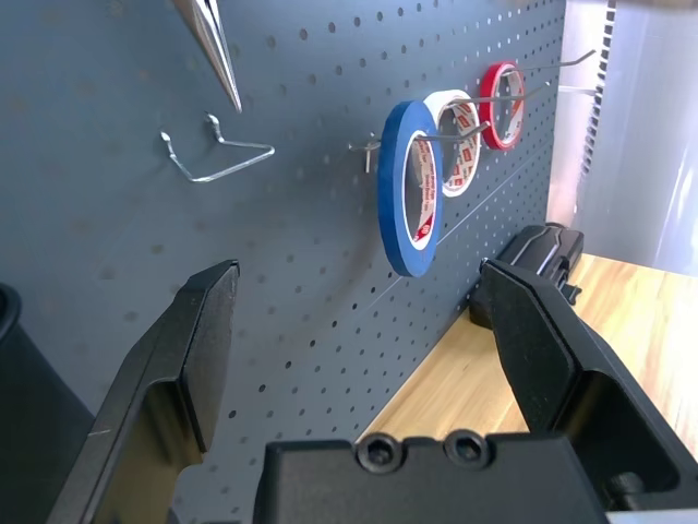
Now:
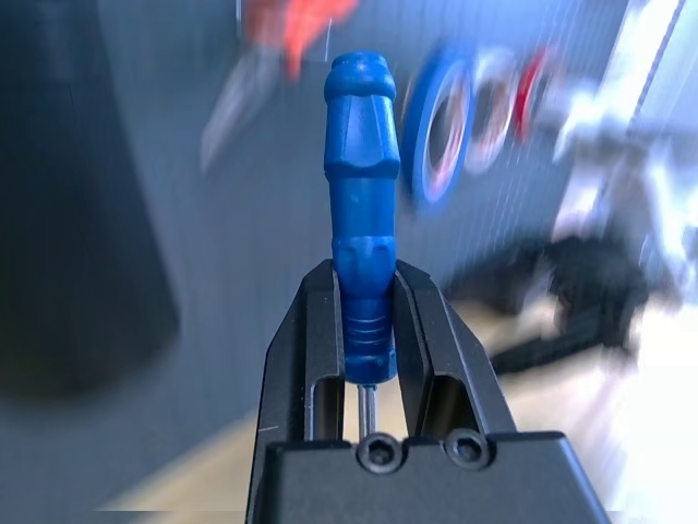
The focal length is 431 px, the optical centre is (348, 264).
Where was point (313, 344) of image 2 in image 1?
on the gripper
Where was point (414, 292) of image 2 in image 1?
on the gripper
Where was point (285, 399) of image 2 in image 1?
on the gripper
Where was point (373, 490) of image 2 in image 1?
on the gripper
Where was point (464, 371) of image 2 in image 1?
on the gripper
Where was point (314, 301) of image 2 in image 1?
on the gripper
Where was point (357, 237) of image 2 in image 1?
hidden
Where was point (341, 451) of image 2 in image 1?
on the gripper
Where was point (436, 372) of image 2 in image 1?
on the gripper
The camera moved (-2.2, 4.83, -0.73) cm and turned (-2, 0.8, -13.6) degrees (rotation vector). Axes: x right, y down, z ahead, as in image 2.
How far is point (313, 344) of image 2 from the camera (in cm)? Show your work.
Match in image 1: it moves with the camera, so can't triangulate
Depth ≈ 9.2 cm
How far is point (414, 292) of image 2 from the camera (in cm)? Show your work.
Match in image 1: it moves with the camera, so can't triangulate
Depth ≈ 11.1 cm
